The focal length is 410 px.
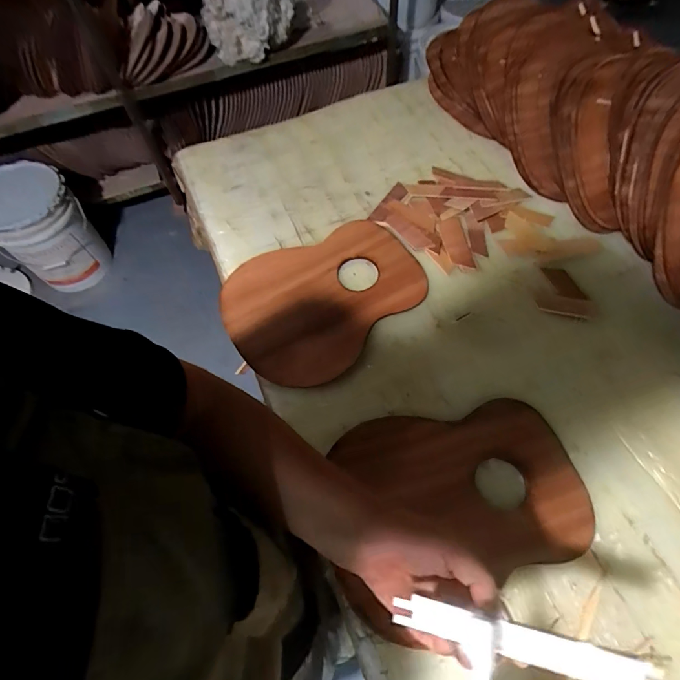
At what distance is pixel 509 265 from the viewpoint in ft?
2.13

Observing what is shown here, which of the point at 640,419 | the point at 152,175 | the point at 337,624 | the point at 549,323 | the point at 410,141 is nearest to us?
the point at 640,419

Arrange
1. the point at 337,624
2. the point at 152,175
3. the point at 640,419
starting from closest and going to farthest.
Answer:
the point at 640,419 < the point at 337,624 < the point at 152,175

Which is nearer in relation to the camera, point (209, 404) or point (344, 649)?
point (209, 404)

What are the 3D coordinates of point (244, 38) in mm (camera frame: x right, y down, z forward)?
(-328, -1030, 1416)

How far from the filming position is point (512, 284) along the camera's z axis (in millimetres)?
628

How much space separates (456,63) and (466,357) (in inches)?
21.82

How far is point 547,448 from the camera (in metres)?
0.52

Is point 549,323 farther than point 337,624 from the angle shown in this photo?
No

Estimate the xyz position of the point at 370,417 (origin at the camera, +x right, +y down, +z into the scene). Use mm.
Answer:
(41, 103, 554)

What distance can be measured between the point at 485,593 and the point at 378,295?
0.42m

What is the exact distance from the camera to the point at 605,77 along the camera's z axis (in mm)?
588

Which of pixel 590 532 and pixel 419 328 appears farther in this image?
pixel 419 328

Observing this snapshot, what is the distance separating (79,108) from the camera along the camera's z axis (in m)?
1.60

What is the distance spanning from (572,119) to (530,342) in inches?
13.06

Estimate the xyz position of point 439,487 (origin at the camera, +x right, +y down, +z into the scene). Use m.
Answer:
(0.122, 0.181, 0.507)

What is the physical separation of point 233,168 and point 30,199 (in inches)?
43.39

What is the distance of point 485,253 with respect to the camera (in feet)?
2.17

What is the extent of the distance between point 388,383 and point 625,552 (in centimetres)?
32.9

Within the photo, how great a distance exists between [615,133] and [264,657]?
0.73m

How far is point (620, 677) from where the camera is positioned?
28.4 centimetres

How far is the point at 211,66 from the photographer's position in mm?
1493

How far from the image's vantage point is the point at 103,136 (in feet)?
5.60
